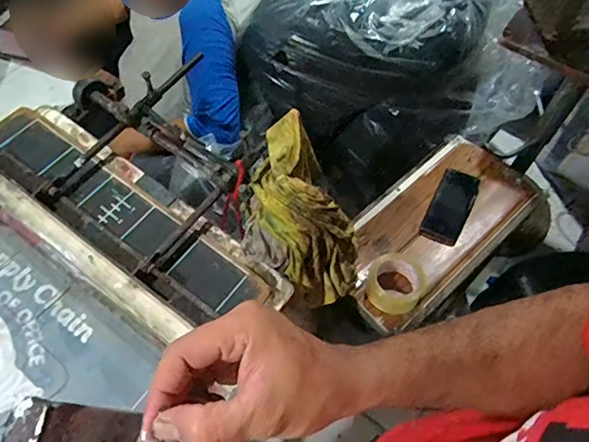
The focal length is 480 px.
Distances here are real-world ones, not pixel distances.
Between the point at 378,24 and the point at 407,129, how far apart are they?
0.934 ft

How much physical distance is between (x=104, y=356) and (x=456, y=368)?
1.748 feet

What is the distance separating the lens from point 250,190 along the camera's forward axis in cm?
78.6

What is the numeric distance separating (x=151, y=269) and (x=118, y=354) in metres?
0.126

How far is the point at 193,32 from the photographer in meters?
1.180

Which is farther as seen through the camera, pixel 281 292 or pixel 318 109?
pixel 318 109

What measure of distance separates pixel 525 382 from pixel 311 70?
3.217 feet

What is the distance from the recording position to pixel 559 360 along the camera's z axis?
34.1 cm

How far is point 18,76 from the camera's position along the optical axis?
2019mm

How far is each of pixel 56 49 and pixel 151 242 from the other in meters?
1.051

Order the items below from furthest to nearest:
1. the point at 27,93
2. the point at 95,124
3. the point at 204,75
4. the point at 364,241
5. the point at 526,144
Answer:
the point at 27,93 → the point at 526,144 → the point at 204,75 → the point at 364,241 → the point at 95,124

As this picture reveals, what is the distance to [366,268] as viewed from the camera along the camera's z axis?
948 millimetres

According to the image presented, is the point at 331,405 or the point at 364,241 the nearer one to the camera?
the point at 331,405

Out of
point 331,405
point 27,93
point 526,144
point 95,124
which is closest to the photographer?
point 331,405

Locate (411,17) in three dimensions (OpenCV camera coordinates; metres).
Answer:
(0.263, -0.456, 1.070)

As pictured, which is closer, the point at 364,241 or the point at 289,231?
the point at 289,231

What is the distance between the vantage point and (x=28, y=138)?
0.879 m

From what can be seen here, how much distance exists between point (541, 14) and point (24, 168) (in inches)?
41.47

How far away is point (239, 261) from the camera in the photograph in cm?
76.3

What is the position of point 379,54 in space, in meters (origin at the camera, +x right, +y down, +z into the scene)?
(0.190, -0.374, 1.070)

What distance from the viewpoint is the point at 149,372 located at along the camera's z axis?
67.6 centimetres

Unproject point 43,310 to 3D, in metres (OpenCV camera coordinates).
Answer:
(-0.373, 0.132, 0.720)

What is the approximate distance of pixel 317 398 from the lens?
11.01 inches
